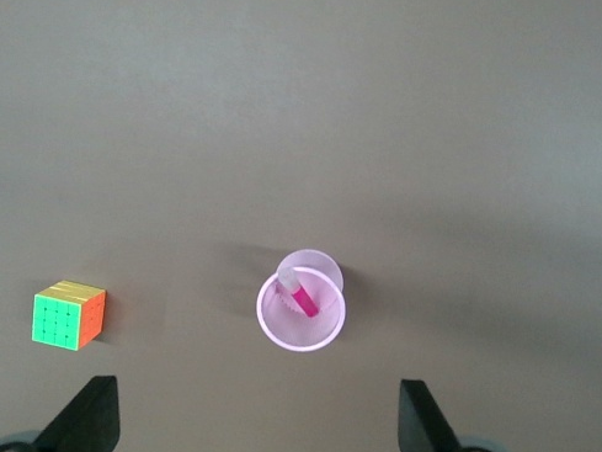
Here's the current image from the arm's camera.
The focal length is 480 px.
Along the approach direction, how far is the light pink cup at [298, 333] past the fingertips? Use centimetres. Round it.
approximately 36 centimetres
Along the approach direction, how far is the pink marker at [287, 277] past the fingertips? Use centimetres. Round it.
approximately 31 centimetres
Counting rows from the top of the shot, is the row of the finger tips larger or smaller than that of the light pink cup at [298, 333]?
larger
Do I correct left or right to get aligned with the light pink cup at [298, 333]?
right
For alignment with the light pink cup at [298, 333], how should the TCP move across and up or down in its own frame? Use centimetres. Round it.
2 centimetres right and 9 centimetres down
